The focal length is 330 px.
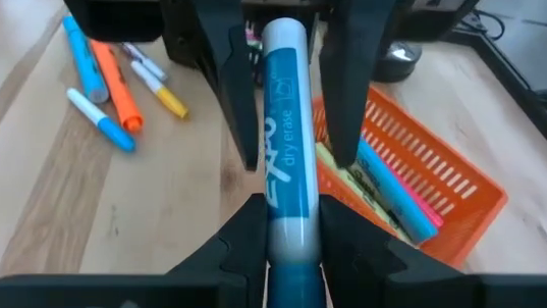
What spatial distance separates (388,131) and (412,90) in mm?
147

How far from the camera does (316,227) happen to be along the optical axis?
0.09 m

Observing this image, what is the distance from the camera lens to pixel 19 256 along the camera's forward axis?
0.20 m

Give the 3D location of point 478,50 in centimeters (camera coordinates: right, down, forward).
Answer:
(32.1, -16.3, 52.5)

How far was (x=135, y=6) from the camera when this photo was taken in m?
0.15

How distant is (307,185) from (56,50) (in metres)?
0.33

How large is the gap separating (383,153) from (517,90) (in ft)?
0.94

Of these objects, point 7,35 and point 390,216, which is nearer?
point 390,216

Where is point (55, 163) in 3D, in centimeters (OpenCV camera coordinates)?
(-16.5, 0.7, 24.2)

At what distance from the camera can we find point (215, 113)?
313mm

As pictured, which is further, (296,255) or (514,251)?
(514,251)

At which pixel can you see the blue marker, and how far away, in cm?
(285, 157), 10.1 cm

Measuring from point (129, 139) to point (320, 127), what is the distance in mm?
163

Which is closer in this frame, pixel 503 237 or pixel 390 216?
pixel 390 216

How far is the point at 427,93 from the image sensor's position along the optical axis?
1.385 feet

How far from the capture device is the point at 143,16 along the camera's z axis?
15.4 cm

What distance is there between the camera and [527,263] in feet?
0.95

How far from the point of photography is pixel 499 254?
0.29 meters
